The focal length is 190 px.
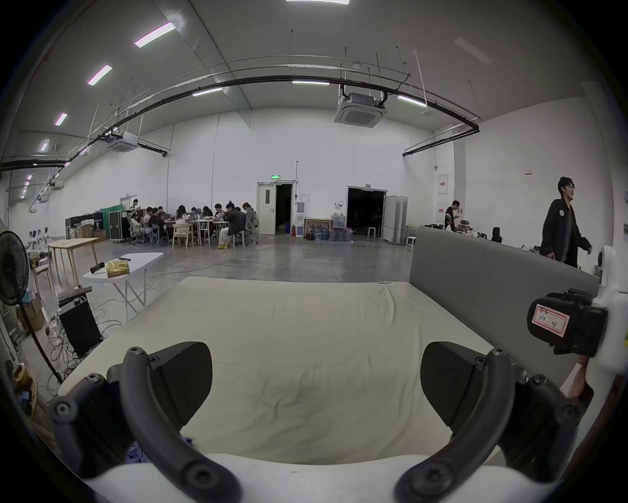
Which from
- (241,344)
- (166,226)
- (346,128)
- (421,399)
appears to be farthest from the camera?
(346,128)

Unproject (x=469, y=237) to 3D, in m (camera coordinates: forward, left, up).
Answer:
(0.863, -0.930, 0.087)

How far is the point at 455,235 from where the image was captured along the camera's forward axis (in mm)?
984

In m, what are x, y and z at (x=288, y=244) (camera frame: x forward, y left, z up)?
(5.638, 0.771, 0.223)

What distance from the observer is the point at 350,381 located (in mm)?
559

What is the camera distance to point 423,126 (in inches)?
238.62

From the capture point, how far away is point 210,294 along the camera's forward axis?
1149mm

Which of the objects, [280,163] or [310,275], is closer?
[310,275]

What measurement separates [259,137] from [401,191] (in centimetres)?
611.1

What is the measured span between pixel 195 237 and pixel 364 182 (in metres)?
6.390

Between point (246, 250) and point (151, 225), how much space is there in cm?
329.3

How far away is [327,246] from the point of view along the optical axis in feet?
18.654

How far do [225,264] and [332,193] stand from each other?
16.207 feet

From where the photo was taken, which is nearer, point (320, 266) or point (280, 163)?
point (320, 266)

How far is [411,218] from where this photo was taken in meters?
7.214

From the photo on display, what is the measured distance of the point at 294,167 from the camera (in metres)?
6.580

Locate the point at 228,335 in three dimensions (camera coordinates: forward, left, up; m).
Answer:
(0.768, 0.407, -0.397)

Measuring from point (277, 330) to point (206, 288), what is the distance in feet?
2.442

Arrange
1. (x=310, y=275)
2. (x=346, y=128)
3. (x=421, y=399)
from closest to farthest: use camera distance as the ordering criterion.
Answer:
1. (x=421, y=399)
2. (x=310, y=275)
3. (x=346, y=128)

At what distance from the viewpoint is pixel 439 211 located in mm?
6708

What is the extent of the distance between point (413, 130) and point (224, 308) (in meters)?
9.231

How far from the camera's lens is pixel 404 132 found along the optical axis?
20.849 feet
